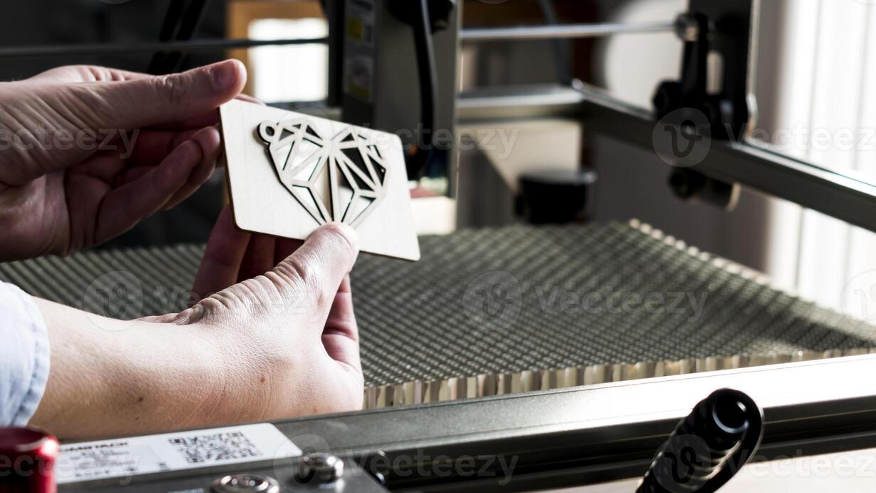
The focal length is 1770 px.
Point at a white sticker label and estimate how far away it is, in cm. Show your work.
Position in the image: (169, 453)
Opposite edges: (55, 467), (289, 440)
Span in the image = sqrt((289 - 55)^2 + (467 - 440)^2) = 236 px
True span ≈ 11.2 cm
Depth = focal length * true span / span in the image = 1770 * 11.2 / 236 = 84.0 cm
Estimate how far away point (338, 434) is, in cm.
88.9
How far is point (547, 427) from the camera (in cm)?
89.7
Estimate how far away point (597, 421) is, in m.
0.906
